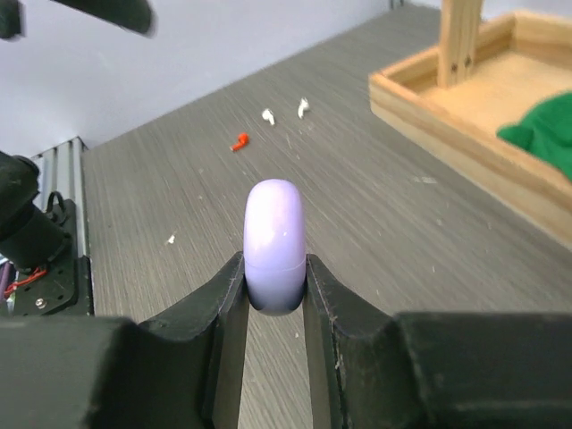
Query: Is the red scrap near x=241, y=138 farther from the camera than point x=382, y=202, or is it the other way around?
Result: Farther: the red scrap near x=241, y=138
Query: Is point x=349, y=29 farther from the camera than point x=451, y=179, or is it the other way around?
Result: Farther: point x=349, y=29
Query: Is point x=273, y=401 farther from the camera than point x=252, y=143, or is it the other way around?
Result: Farther: point x=252, y=143
